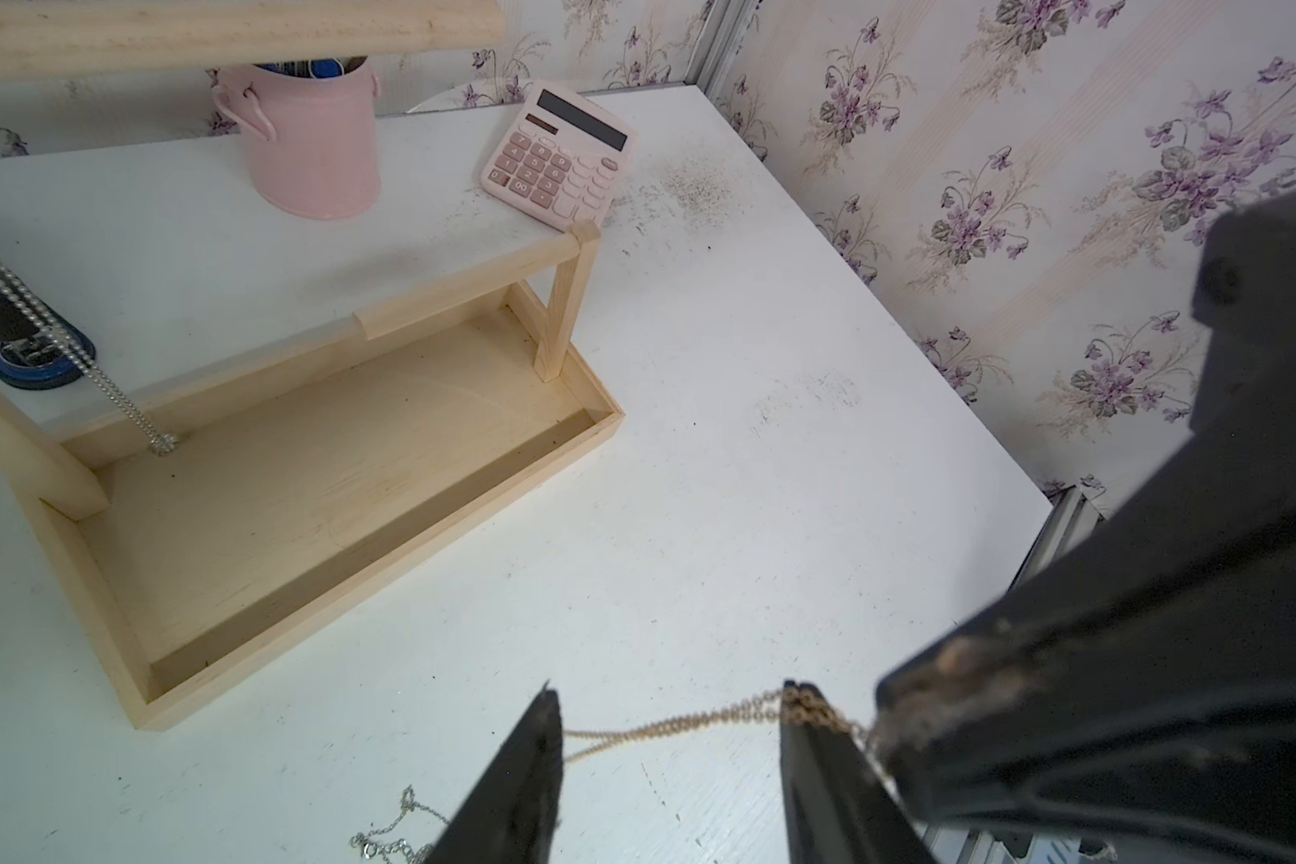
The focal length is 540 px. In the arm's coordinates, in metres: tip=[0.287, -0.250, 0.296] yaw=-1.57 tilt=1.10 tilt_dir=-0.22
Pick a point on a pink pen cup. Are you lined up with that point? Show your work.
Pink pen cup: at (305, 122)
Where the gripper would land if lowered vertically: (491, 762)
Offset right in the picture ≈ -0.199 m
Offset up in the picture ≈ 0.348 m
Picture right, in the arm's axes = (cos(yaw), sin(yaw)) = (cos(-1.57), sin(-1.57)) = (0.001, -1.000)
Picture up, in the arm's axes = (-sin(yaw), cos(yaw)) = (1.000, 0.001)
Move = offset right × picture right + offset up × picture up = -0.199 × (0.001, -1.000) + 0.348 × (1.000, 0.001) = (0.348, 0.199) m
New position = tip + move = (0.287, -0.250) + (0.348, 0.199) = (0.635, -0.051) m
Distance to move = √(0.348² + 0.199²) = 0.401 m
Lined up (within 0.02 m)? 0.401 ≥ 0.02, so no
